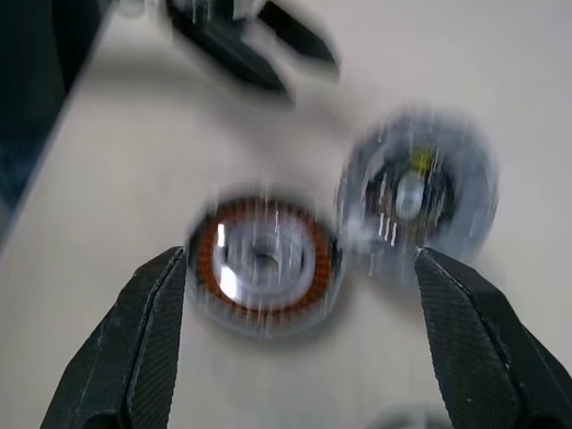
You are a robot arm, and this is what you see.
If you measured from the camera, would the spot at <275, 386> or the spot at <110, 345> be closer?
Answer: The spot at <110, 345> sits closer.
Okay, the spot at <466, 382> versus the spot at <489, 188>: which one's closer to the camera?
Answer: The spot at <466, 382> is closest.
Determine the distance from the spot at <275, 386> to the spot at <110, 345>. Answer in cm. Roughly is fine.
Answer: I get 16 centimeters.
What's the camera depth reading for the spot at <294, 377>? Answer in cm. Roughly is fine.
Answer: I'd say 22 centimeters.
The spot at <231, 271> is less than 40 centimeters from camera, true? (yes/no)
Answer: yes
